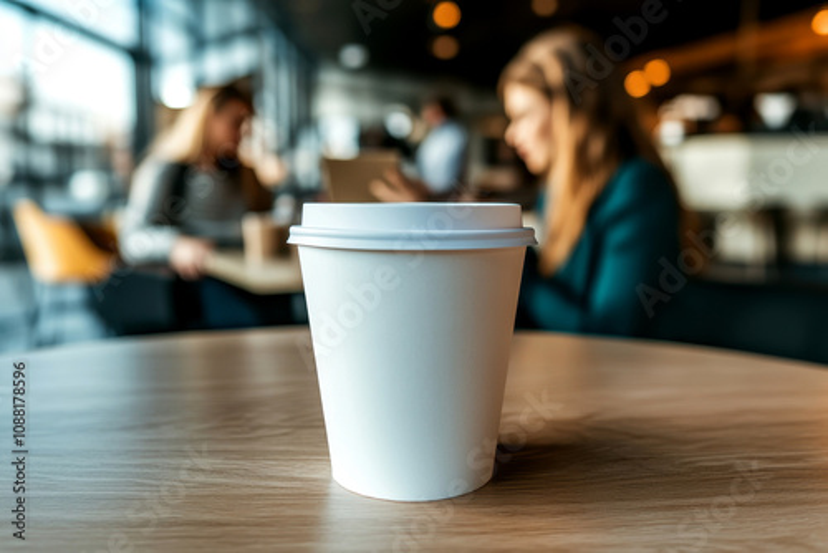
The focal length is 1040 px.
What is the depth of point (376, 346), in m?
0.40
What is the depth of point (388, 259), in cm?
39.2
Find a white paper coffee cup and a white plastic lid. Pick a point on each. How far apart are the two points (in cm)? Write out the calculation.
White paper coffee cup: pixel (411, 340), depth: about 39.7 cm
White plastic lid: pixel (411, 226), depth: about 39.1 cm
Gap across the image: about 4.3 cm
Depth gap = 39.7 - 39.1 = 0.6 cm
Distance = sqrt(gap across the image^2 + depth gap^2) = sqrt(4.3^2 + 0.6^2) = 4.3 cm
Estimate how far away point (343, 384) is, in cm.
40.5
